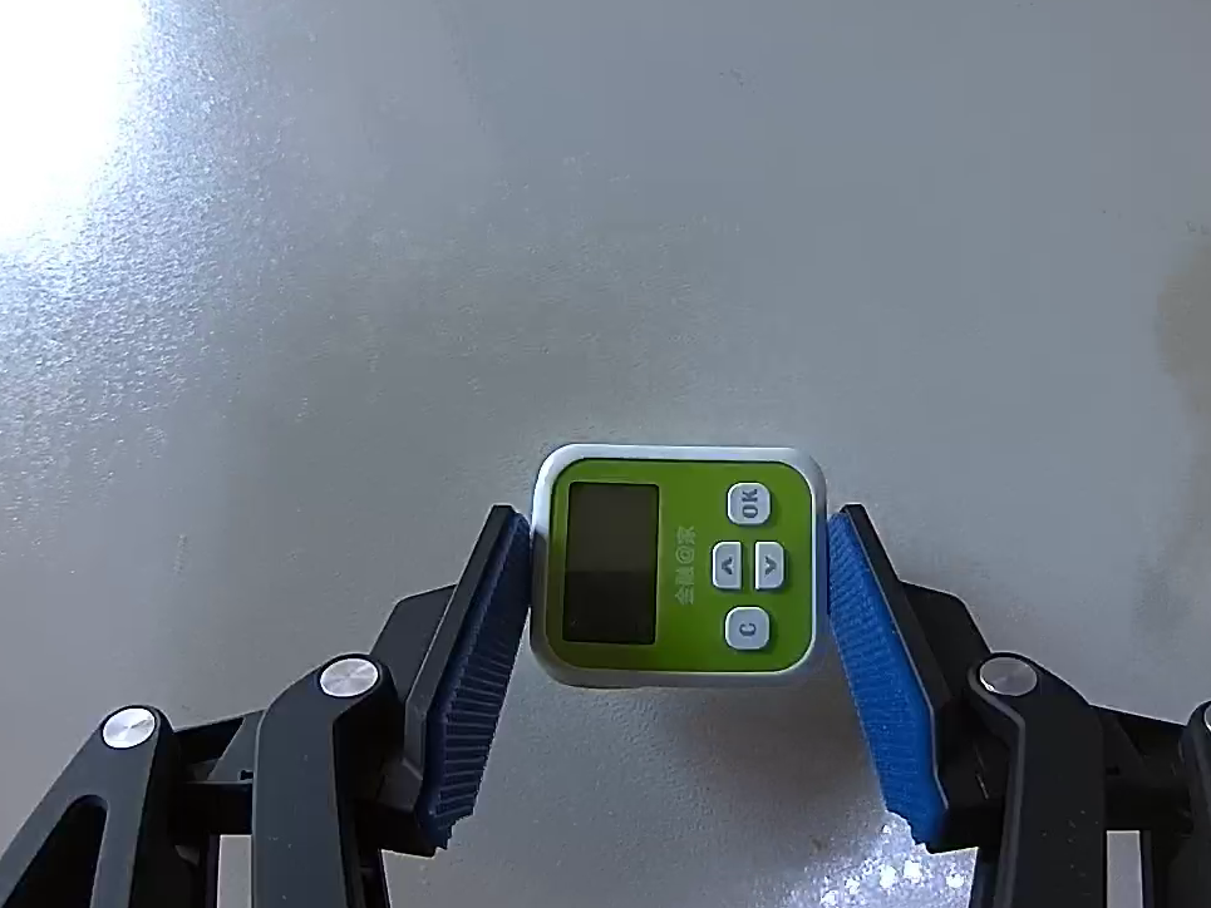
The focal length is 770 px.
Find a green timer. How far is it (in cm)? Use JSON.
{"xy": [679, 563], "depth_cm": 11.6}
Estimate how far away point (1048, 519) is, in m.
0.14
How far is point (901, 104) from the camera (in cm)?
17.8
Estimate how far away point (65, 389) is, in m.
0.14
